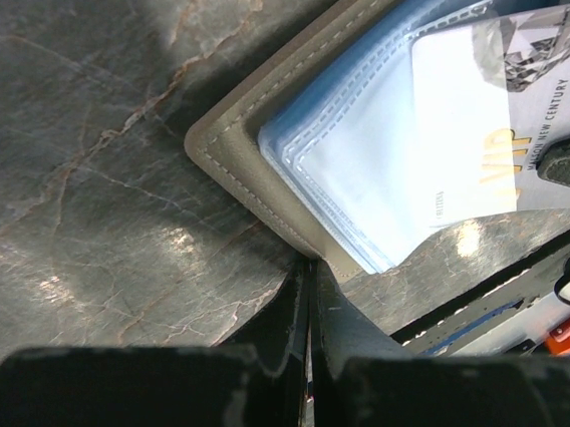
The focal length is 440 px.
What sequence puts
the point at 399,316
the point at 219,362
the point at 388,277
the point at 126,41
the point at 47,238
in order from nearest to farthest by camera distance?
the point at 219,362
the point at 126,41
the point at 47,238
the point at 388,277
the point at 399,316

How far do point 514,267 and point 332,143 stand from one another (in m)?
0.254

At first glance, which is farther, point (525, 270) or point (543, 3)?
point (525, 270)

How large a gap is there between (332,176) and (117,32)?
50 millimetres

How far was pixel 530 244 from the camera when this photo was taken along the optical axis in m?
0.259

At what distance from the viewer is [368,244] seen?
125 mm

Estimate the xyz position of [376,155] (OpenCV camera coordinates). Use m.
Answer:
(0.022, -0.013, 0.100)

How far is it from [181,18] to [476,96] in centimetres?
6.5

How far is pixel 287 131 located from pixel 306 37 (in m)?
0.018

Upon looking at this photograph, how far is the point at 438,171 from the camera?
115 millimetres

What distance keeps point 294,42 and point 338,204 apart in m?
0.040

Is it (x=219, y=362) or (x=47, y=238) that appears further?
(x=47, y=238)

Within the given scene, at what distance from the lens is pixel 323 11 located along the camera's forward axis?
81 millimetres

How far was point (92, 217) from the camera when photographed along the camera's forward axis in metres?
0.094

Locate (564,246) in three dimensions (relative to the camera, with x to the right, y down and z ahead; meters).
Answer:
(0.202, 0.024, 0.299)

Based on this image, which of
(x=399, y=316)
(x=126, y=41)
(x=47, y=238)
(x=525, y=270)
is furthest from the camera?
(x=525, y=270)

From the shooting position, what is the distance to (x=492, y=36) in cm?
8.2

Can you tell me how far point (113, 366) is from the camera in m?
0.033

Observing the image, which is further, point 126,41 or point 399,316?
point 399,316

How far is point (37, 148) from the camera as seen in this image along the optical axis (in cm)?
7.7

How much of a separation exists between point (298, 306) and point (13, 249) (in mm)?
60

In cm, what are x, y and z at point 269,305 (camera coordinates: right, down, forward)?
(-0.3, 2.1, 10.0)

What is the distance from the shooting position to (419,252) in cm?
18.8
